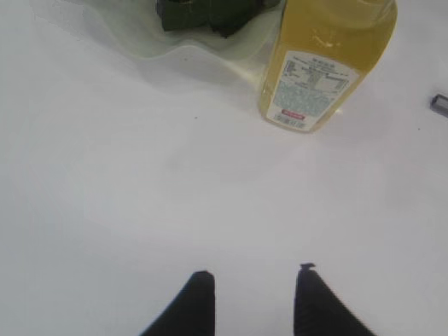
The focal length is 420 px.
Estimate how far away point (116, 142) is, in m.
0.333
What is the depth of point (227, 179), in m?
0.338
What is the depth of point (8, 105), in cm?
32.9
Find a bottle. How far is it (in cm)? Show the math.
Position in the image: (331, 42)
Opposite edges: (275, 44), (368, 72)
Size in pixels = √((368 - 275)² + (72 - 44)²) = 97 px
Actual size ≈ 5.4 cm
Distance = focal length × actual size / size in pixels = 420 × 5.4 / 97 = 23.4 cm
